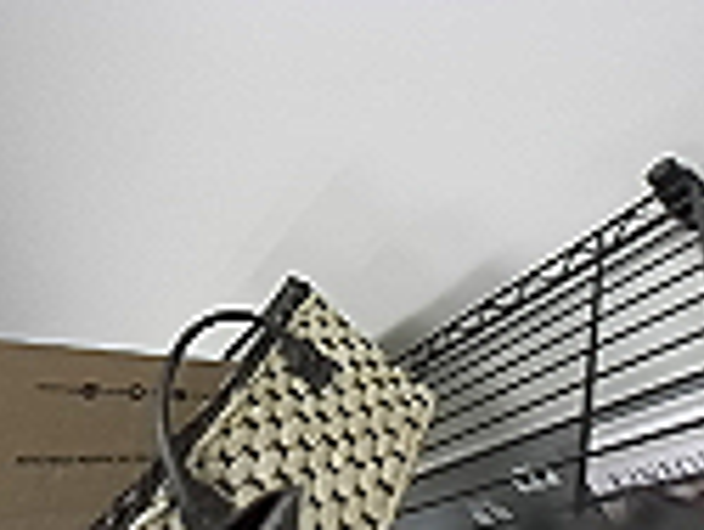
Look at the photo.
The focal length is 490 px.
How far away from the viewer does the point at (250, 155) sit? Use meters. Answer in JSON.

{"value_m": 0.638}

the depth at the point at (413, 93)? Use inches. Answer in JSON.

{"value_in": 19.3}

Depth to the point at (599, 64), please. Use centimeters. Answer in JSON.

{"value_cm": 39.5}

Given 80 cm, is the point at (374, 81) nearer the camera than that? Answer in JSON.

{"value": true}

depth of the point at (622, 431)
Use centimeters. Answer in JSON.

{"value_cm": 50.0}

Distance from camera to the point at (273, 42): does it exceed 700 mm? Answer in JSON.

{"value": false}

